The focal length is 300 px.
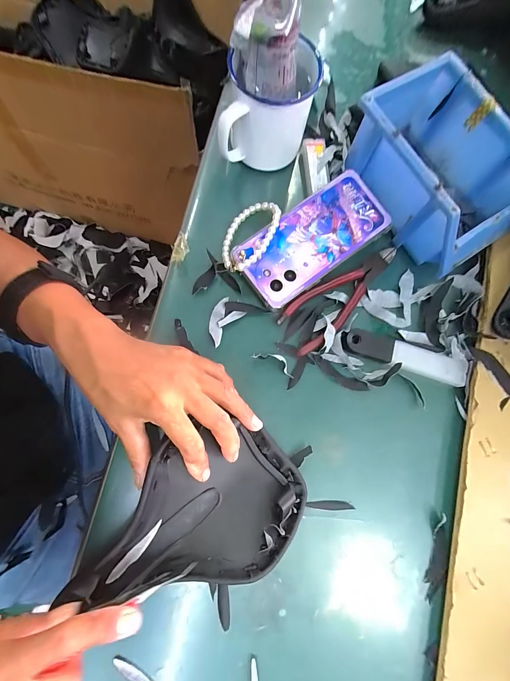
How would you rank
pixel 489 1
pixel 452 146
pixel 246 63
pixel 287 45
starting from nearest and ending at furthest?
pixel 287 45 < pixel 246 63 < pixel 452 146 < pixel 489 1

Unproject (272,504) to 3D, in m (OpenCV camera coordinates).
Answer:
(0.015, 0.146, 0.249)

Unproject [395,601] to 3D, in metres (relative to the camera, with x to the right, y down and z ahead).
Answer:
(0.128, 0.240, 0.253)

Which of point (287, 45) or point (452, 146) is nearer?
point (287, 45)

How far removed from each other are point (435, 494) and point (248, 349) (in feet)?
0.747

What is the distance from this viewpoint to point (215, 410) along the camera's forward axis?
22.1cm

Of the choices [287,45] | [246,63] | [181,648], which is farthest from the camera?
[246,63]

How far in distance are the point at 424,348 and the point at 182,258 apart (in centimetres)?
26.9

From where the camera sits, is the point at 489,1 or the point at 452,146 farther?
the point at 489,1

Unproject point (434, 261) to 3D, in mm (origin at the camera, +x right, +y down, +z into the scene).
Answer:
(189, -80, 323)

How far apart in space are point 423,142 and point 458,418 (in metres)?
0.317

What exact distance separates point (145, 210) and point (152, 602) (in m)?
0.859

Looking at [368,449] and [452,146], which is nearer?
[368,449]

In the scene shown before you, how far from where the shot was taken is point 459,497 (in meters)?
0.269

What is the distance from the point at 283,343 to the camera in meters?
0.302

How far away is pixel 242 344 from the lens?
0.978 ft

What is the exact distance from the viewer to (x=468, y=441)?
28.2 centimetres

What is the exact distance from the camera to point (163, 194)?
30.34 inches

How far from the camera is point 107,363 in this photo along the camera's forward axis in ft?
0.694

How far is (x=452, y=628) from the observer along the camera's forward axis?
0.238m

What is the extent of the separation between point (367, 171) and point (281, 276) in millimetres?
155

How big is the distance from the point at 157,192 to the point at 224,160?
511 millimetres

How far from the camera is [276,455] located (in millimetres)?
261
